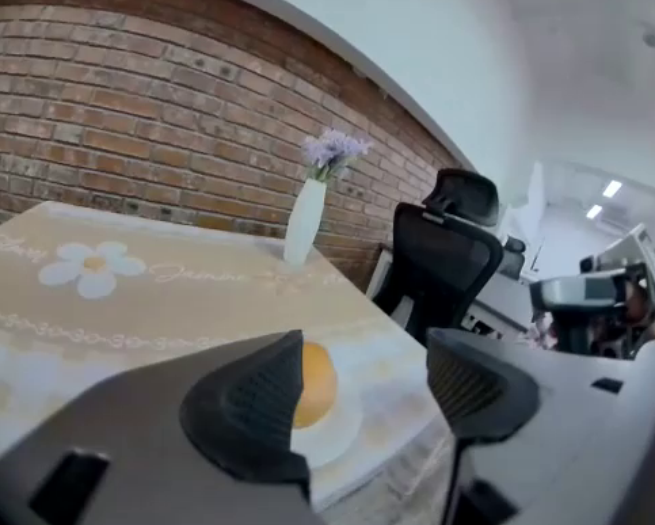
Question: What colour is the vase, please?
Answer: White

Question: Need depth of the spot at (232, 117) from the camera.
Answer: Estimated at 53.9 centimetres.

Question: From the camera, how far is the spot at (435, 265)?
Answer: About 73.5 centimetres from the camera.

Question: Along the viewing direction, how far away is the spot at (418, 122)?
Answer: The depth is 85.7 centimetres.

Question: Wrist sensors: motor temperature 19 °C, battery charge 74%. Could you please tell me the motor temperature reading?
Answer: The motor temperature is 19 °C.

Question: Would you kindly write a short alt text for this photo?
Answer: Robot gripper over a table in an office

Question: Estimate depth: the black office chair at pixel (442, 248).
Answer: It's 68.3 centimetres away.

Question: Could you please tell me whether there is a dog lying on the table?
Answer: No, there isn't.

